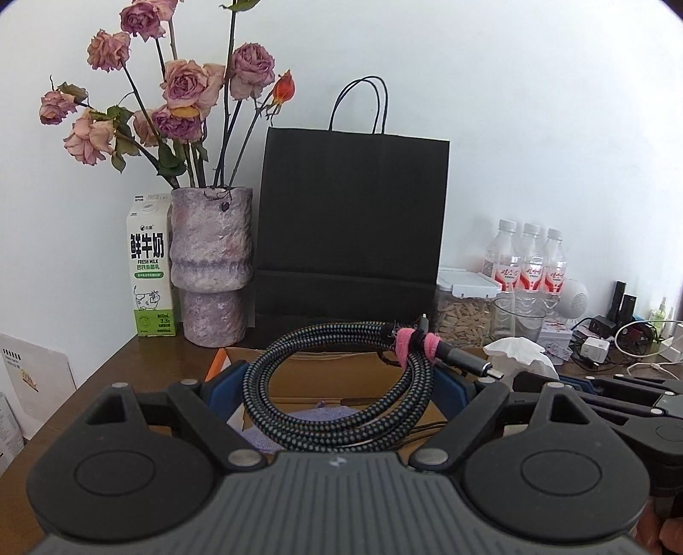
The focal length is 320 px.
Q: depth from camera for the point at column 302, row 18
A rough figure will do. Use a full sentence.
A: In camera coordinates, the point at column 302, row 18 has a depth of 42 cm.
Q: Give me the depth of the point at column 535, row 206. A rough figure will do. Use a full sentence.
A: The distance from the camera to the point at column 535, row 206 is 52 cm.
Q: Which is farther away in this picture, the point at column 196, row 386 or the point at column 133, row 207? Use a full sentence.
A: Of the point at column 196, row 386 and the point at column 133, row 207, the more distant from the viewpoint is the point at column 133, row 207.
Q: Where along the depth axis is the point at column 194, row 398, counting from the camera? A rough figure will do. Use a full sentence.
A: In this image, the depth of the point at column 194, row 398 is roughly 8 cm.
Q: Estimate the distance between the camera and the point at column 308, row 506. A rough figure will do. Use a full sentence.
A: The camera's distance to the point at column 308, row 506 comes out to 5 cm.
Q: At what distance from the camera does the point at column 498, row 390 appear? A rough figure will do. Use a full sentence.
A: The distance between the lens and the point at column 498, row 390 is 9 cm.
